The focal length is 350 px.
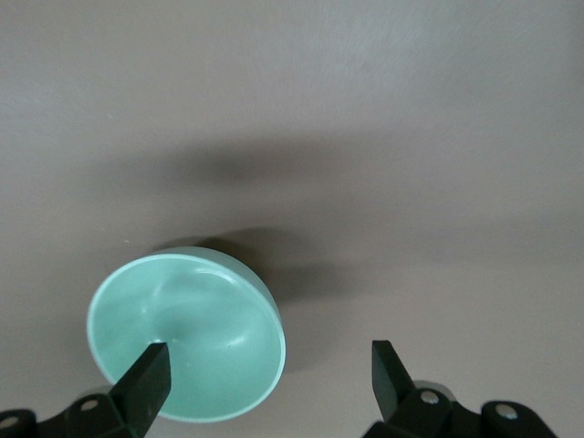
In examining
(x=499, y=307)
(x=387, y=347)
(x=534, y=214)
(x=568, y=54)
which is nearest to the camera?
(x=387, y=347)

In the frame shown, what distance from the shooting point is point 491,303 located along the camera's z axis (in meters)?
0.27

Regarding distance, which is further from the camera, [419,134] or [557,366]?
[557,366]

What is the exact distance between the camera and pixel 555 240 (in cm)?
24.8

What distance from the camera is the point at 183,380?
274mm

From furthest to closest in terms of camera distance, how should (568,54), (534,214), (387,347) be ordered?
1. (534,214)
2. (568,54)
3. (387,347)

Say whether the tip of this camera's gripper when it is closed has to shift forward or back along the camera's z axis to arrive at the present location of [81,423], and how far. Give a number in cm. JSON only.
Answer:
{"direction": "back", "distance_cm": 6.7}

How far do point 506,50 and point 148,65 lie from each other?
0.733 ft

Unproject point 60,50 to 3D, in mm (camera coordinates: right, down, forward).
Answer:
(-152, -110, 227)

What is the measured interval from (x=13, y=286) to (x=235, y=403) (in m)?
0.21

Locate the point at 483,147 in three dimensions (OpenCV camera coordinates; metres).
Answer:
(0.124, -0.048, 0.231)

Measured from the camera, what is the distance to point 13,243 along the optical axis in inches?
10.83

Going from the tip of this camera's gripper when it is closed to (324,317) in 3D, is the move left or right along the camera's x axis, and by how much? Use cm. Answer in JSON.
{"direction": "right", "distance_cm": 3.5}

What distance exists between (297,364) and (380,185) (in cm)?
16.6

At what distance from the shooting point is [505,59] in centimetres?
21.3

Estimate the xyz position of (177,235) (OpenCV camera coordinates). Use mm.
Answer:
(-89, 12, 268)

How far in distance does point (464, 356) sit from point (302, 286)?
146 mm

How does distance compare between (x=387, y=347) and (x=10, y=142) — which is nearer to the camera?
(x=387, y=347)

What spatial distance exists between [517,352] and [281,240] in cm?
21.0

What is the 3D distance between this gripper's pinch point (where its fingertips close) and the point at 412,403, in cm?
7.7

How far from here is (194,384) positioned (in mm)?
272

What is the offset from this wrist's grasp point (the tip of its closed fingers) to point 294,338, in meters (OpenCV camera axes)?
(0.011, 0.038, 0.128)

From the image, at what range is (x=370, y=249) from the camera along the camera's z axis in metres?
0.26

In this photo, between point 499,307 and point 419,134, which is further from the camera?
point 499,307

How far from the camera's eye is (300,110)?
0.23m

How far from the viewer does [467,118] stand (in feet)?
0.74

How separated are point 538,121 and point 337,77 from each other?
13.2cm
